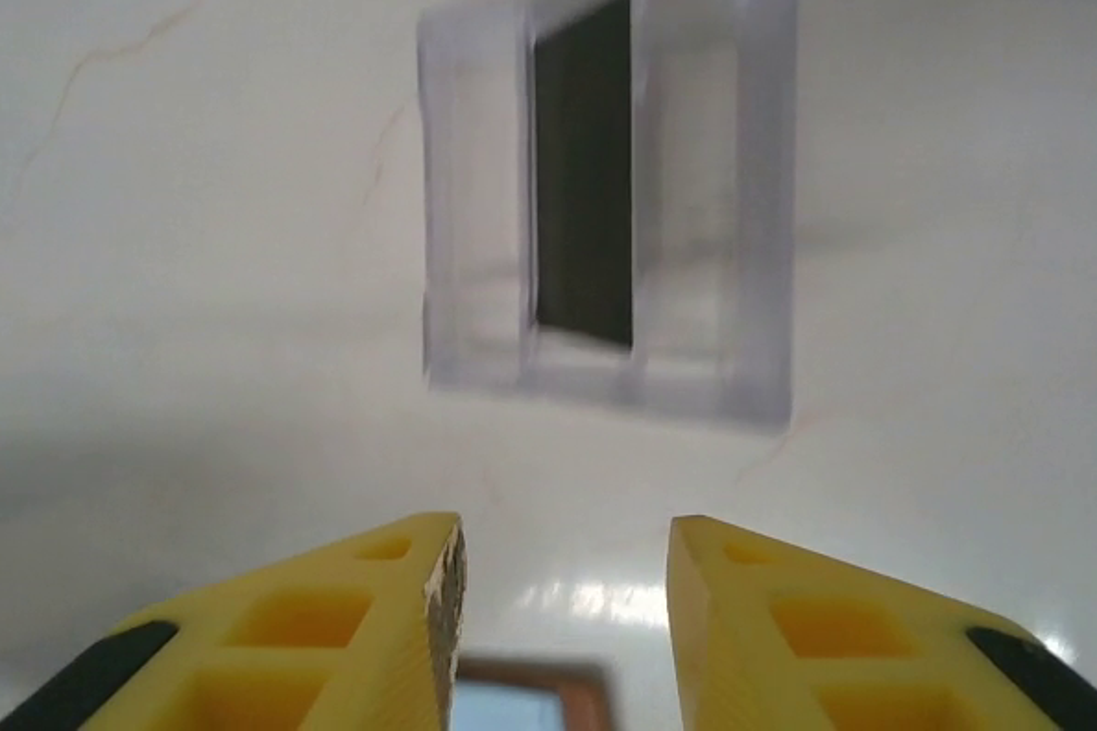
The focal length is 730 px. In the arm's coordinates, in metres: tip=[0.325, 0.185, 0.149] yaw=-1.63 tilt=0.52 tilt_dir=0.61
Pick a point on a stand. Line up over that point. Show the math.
Stand: at (754, 178)
Where the gripper would land: (713, 373)
Gap right in the image ~ 0.011 m
Gap up in the image ~ 0.059 m
Image right, in the arm's axes = (cos(yaw), sin(yaw)) = (cos(-1.63), sin(-1.63)) = (-0.059, -0.998)
Image up, in the arm's axes = (-sin(yaw), cos(yaw)) = (0.998, -0.059)
Move = gap right * image right + gap up * image up = 0.011 * (-0.059, -0.998) + 0.059 * (0.998, -0.059) = (0.058, -0.014) m
Target = tip + move = (0.325, 0.185) + (0.058, -0.014) = (0.383, 0.171) m
Length of the move = sqrt(0.058**2 + (-0.014)**2) = 0.060 m
Lined up to begin with (within 0.02 m)? 0.060 >= 0.02, so no
